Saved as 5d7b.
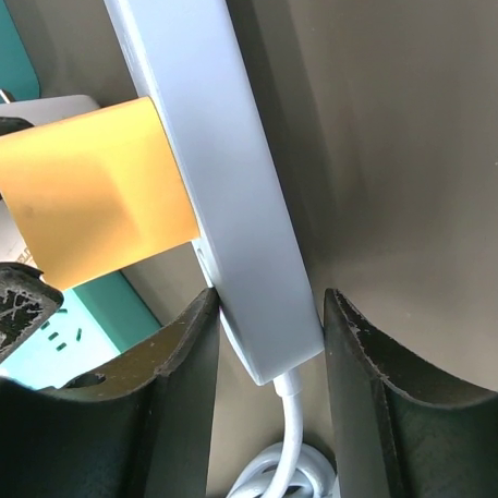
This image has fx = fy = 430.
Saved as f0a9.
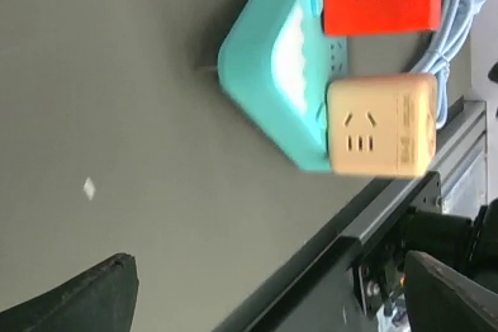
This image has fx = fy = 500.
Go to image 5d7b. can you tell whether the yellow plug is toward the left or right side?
Left

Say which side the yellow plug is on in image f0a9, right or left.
Right

